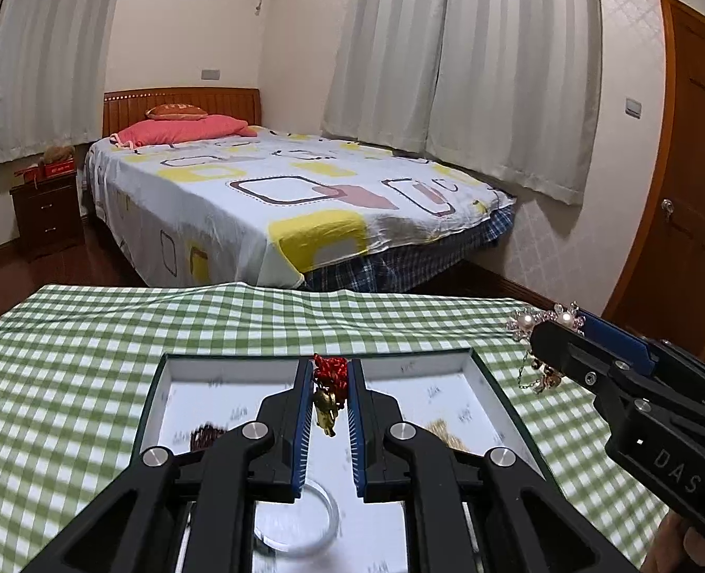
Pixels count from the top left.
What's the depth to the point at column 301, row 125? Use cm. 229.7 centimetres
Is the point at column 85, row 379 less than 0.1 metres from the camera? Nope
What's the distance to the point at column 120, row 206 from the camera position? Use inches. 39.4 inches
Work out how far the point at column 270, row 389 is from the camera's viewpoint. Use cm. 30.0 centimetres
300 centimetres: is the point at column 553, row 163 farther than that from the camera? Nope
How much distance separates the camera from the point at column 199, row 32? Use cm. 174.5 centimetres
